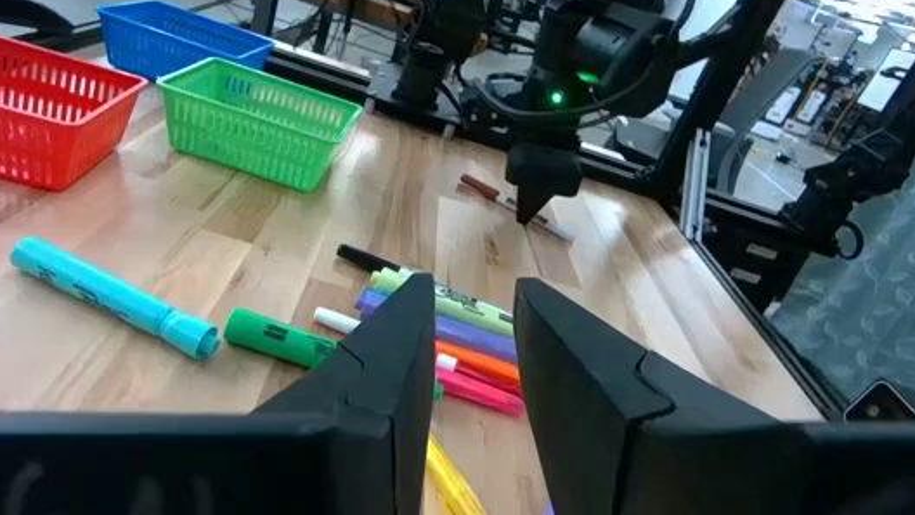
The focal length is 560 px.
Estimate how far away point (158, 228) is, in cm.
38.3
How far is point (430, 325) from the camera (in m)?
0.08
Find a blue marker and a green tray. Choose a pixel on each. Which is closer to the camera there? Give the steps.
Blue marker: pixel (51, 264), depth: about 30.0 cm
Green tray: pixel (259, 123), depth: about 45.4 cm
Comparison: 30.0 < 45.4
Closer to the camera: blue marker
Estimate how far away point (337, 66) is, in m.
0.79
